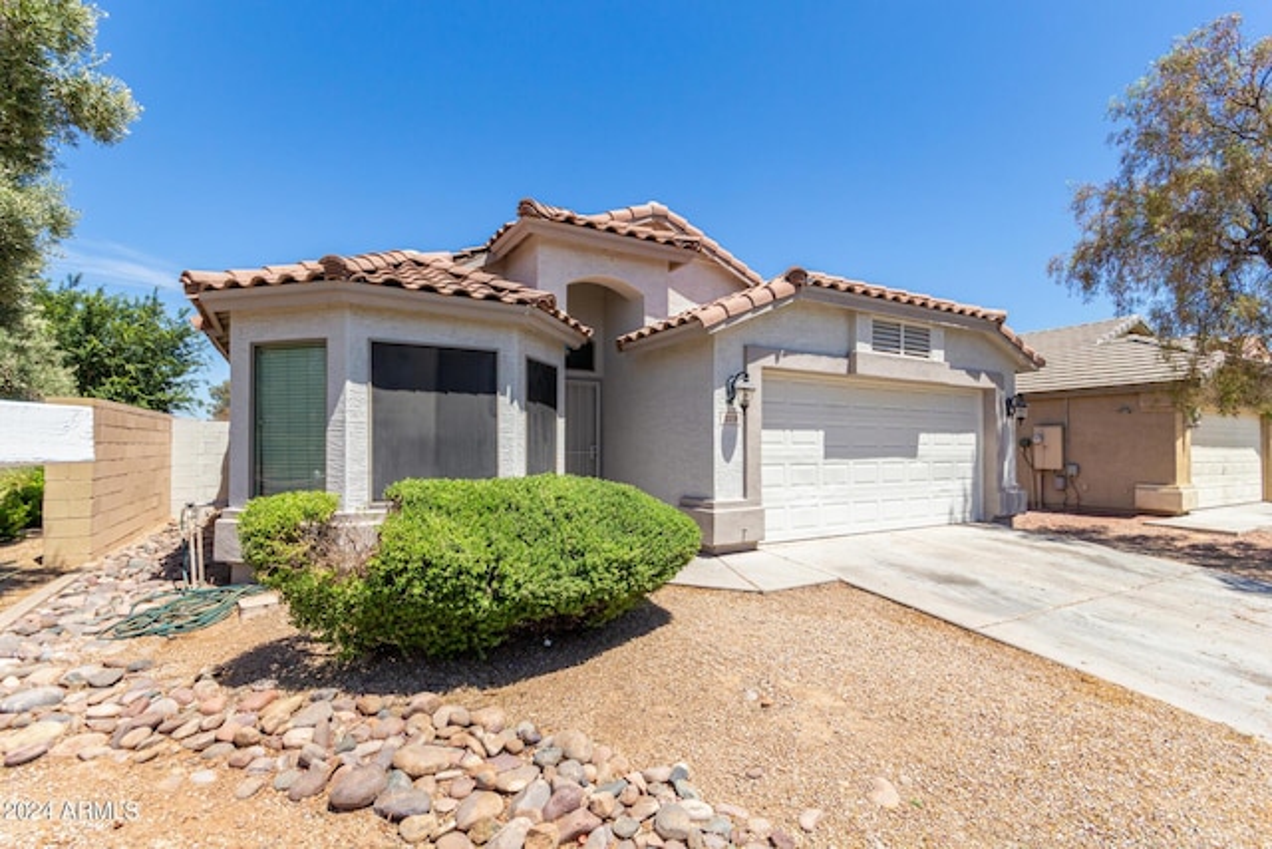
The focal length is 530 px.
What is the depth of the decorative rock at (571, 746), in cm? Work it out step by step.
Opposite edges: (554, 744), (594, 744)
Physical size ≈ 26.1 cm
Size in the image = 594 - 554 = 40 px
Depth = focal length × physical size / size in the image = 530 × 26.1 / 40 = 345.8 cm
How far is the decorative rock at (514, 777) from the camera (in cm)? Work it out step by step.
Opposite edges: (495, 784), (539, 773)
Physical size ≈ 26.6 cm
Size in the image = √((539 - 495)² + (784 - 773)²) = 45 px
Depth = focal length × physical size / size in the image = 530 × 26.6 / 45 = 313.3 cm
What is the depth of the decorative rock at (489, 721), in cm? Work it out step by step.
Opposite edges: (470, 719), (508, 719)
Physical size ≈ 26.1 cm
Size in the image = 508 - 470 = 38 px
Depth = focal length × physical size / size in the image = 530 × 26.1 / 38 = 364.0 cm
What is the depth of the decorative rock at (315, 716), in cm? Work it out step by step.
Opposite edges: (291, 723), (332, 707)
Physical size ≈ 30.9 cm
Size in the image = √((332 - 291)² + (723 - 707)²) = 44 px
Depth = focal length × physical size / size in the image = 530 × 30.9 / 44 = 372.2 cm
